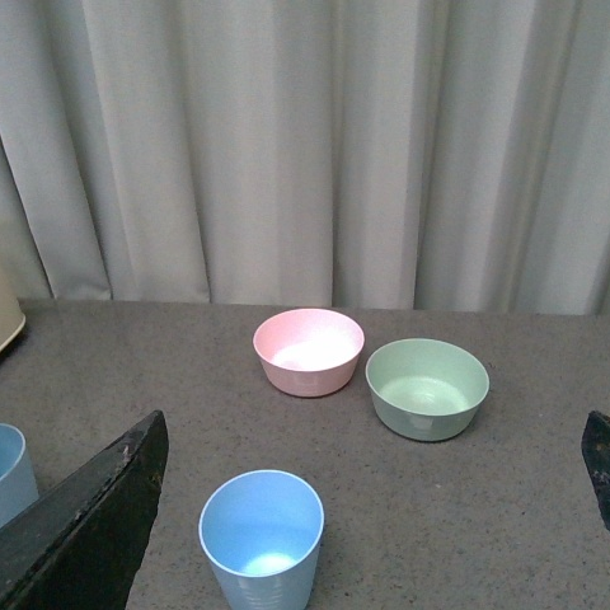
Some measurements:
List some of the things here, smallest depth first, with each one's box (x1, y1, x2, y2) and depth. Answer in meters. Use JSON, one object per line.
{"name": "green bowl", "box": [366, 338, 489, 441], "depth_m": 0.542}
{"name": "pink bowl", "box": [253, 309, 365, 398], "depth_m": 0.602}

